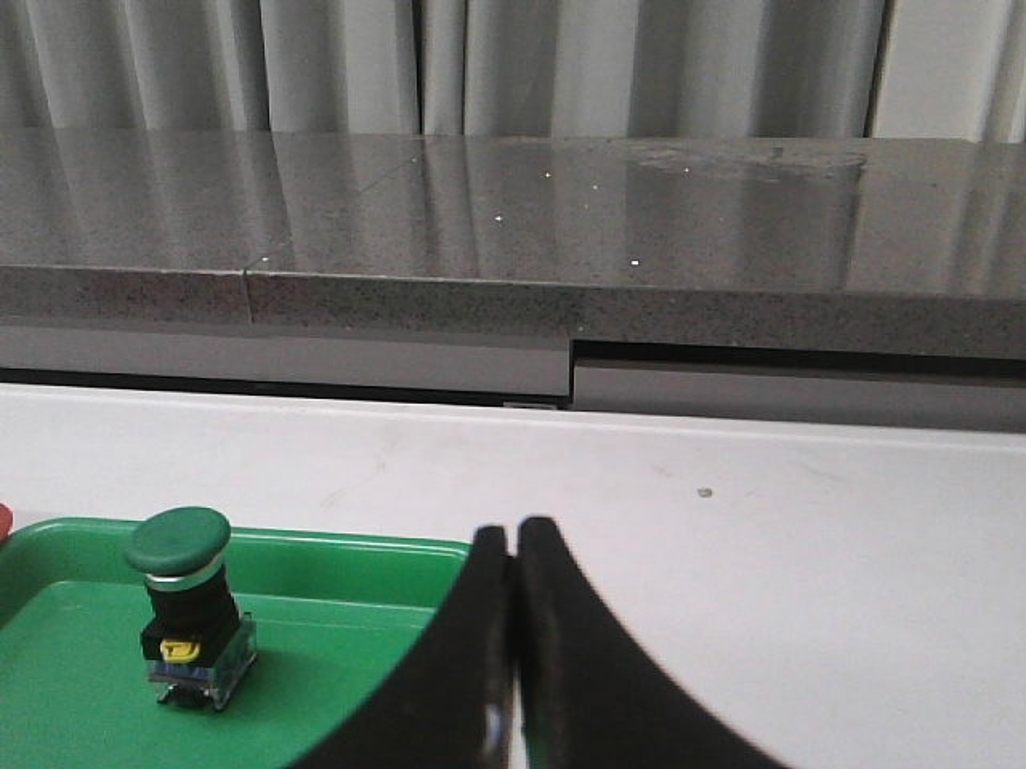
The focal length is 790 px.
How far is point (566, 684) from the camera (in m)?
0.07
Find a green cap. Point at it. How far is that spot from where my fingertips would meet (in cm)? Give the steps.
Where the fingertips would meet: at (528, 582), depth ≈ 11.7 cm
Green cap: at (180, 540), depth ≈ 30.2 cm
Ahead = object depth − fingertip depth = 30.2 − 11.7 = 18.5 cm
Right of the fingertips ≈ -12.7 cm
Down from the fingertips ≈ 3.4 cm
Total distance = √(ahead² + right² + down²) = √(18.5² + (-12.7)² + 3.4²) = 22.7 cm
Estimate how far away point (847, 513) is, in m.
0.45
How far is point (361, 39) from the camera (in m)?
0.97
